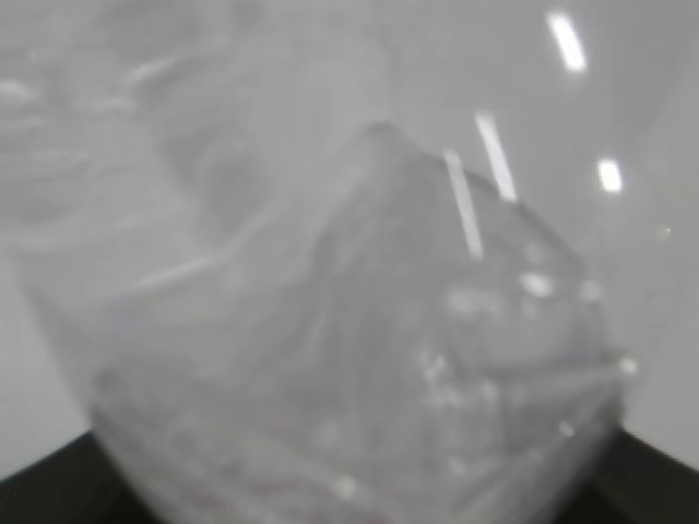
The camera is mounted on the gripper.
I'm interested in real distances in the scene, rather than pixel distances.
line length the point at (36, 378) to the point at (51, 411):
2.5cm
the point at (36, 378) depth estimate:
35.8cm
the point at (25, 426) to the point at (12, 299) straight line:
8.1cm
the point at (7, 430) camera distance:
33.0cm
